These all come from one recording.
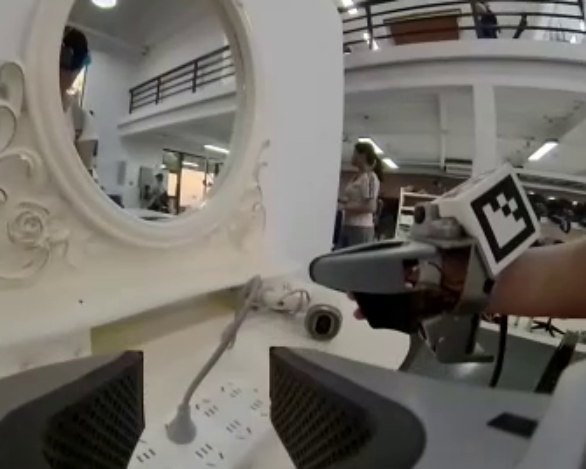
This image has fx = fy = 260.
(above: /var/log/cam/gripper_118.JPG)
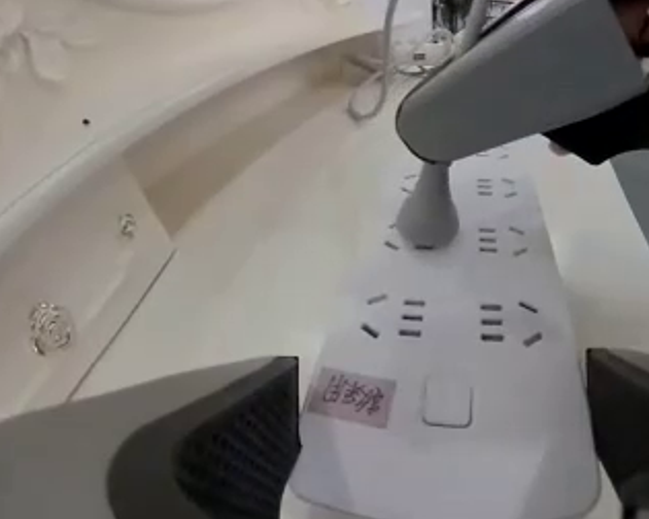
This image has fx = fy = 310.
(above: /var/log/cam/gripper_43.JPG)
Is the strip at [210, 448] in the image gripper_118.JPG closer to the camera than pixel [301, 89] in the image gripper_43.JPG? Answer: yes
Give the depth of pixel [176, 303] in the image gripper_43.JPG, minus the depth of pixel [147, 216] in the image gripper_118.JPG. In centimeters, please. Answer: -25.8
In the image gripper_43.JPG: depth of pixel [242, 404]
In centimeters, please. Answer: 8.0
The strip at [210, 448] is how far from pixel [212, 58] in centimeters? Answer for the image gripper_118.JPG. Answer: 72.3
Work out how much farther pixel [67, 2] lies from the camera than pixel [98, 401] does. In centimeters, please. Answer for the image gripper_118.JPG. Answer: 14.7
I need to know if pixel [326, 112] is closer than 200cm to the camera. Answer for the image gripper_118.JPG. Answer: yes
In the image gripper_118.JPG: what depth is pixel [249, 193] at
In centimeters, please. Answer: 67.4
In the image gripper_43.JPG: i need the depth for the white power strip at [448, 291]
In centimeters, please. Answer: 10.8
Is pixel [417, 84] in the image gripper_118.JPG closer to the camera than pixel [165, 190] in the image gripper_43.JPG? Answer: no
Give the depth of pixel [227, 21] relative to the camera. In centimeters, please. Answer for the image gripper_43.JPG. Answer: 29.9
